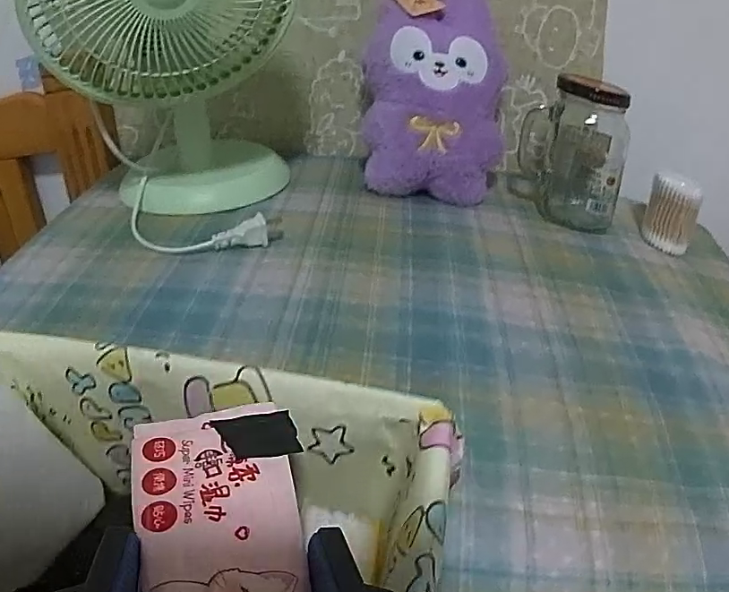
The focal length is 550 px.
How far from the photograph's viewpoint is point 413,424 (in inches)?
6.26

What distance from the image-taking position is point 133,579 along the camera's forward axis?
93 mm

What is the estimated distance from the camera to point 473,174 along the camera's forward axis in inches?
20.17

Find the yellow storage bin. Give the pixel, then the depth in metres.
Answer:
(414, 504), 0.132 metres

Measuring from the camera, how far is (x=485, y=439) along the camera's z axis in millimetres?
276

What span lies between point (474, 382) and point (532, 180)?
1.141ft

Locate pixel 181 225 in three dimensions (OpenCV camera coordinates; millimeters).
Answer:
(-156, -65, 461)

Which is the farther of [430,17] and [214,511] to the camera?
[430,17]

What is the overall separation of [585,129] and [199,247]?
0.358 metres

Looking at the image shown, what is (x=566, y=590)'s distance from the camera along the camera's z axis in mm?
205

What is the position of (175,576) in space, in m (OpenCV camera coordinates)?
(-0.039, 0.059, 0.101)

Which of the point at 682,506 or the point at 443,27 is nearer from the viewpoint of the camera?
the point at 682,506

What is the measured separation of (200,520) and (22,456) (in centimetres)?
7.4

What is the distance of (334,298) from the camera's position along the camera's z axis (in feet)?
1.229

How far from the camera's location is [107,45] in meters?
0.351

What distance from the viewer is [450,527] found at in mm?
229

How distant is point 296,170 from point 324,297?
0.808ft
